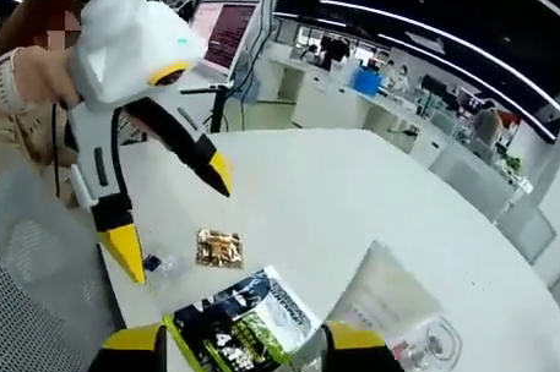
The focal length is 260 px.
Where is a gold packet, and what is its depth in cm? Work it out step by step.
Position in the image: (219, 247)
Opposite edges: (196, 246), (242, 251)
Apparent span = sqrt((242 - 196)**2 + (251 - 246)**2) = 46 px
Physical span ~ 6.5 cm
Depth = focal length * physical span / apparent span = 260 * 6.5 / 46 = 36.7 cm
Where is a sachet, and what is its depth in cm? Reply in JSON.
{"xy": [238, 335], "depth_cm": 25.8}
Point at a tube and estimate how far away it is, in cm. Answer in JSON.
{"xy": [382, 293], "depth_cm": 13.0}
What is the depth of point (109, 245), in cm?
15.8
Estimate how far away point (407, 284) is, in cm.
11.8
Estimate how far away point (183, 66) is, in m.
0.134
